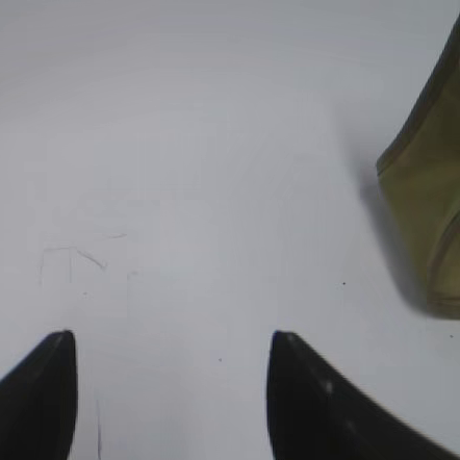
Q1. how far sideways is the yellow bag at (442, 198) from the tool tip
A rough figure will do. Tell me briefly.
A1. It's 21 cm to the right.

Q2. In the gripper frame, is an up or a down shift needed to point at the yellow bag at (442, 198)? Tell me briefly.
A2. Move the gripper down.

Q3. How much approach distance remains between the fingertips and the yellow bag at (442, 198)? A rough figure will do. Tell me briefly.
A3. Still 28 cm.

